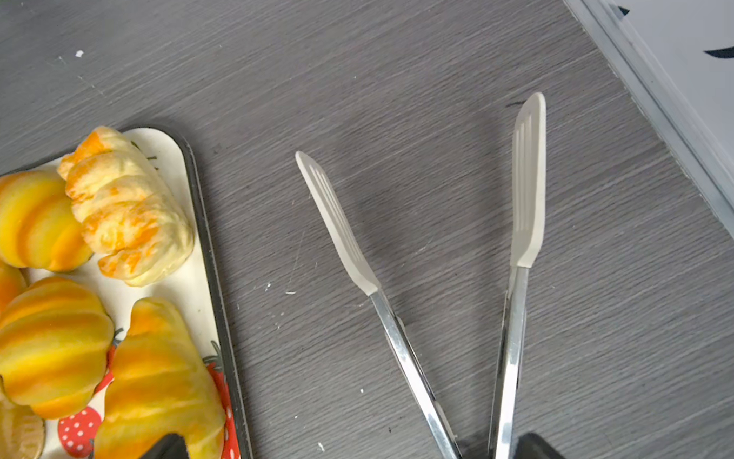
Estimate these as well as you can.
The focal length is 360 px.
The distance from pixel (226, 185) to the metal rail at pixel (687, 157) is 338mm.
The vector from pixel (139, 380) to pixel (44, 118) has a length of 262mm.
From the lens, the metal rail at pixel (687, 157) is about 261mm away.
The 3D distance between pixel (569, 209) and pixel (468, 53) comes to 137mm.
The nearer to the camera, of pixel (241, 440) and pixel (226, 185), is pixel (241, 440).
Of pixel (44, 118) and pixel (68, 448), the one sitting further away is pixel (44, 118).
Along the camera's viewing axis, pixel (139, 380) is 218mm out.
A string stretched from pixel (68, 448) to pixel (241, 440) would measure 139mm.
